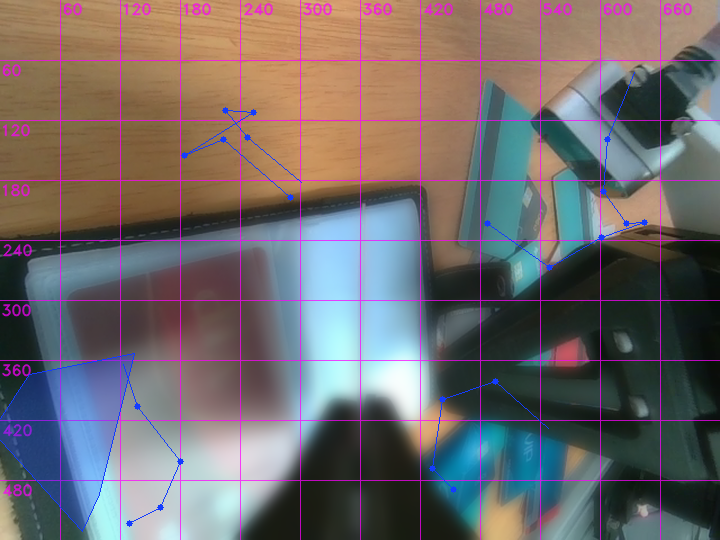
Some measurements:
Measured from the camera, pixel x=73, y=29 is 105mm away.
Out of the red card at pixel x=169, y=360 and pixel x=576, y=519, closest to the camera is the red card at pixel x=169, y=360.
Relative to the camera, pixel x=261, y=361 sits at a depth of 138mm.
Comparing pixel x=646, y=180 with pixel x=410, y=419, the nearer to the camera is pixel x=646, y=180.
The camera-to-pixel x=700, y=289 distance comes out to 124mm.
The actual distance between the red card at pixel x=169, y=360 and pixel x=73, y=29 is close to 86mm.
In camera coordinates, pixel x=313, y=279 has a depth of 148mm.
